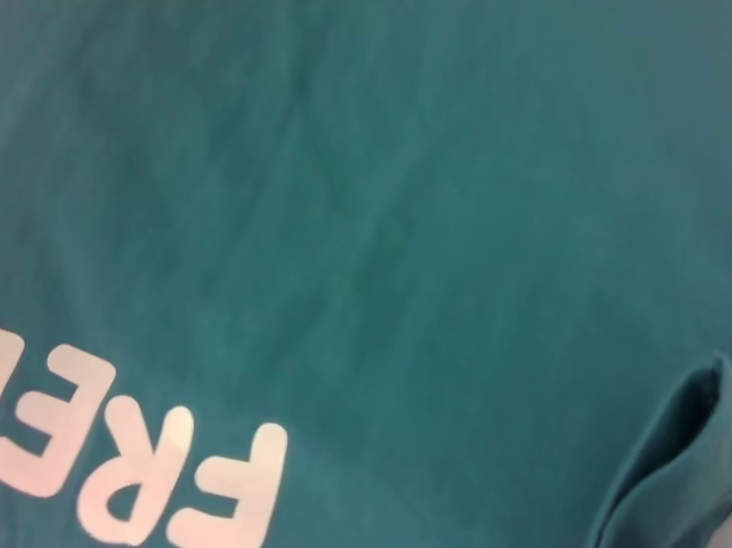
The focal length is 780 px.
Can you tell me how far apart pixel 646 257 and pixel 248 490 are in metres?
0.170

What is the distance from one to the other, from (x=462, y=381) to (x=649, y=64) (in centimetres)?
16.0

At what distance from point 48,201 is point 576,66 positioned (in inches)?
9.18

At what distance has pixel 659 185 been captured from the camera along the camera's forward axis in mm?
309

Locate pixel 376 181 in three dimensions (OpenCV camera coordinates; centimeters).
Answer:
(0.4, -3.9, 32.7)

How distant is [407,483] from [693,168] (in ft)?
0.546

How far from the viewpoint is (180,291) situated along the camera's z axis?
0.317 metres

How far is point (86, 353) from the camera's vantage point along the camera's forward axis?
311 millimetres

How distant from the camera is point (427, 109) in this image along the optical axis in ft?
1.109

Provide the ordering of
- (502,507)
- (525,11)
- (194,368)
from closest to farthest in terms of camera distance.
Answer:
(502,507)
(194,368)
(525,11)

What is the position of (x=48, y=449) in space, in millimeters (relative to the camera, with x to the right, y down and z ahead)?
(-117, 65, 297)

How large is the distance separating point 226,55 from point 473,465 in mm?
216

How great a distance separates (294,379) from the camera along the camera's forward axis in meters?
0.295

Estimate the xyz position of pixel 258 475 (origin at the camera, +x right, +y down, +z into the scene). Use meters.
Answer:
(-0.038, 0.072, 0.282)

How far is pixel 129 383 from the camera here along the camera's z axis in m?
0.304

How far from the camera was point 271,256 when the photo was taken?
1.043ft

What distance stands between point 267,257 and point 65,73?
0.143 m

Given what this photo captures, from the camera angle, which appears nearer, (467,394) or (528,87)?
(467,394)

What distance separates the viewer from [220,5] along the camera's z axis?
37.8cm

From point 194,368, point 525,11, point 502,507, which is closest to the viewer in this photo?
point 502,507

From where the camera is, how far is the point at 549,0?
1.161 feet

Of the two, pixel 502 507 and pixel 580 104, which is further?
pixel 580 104
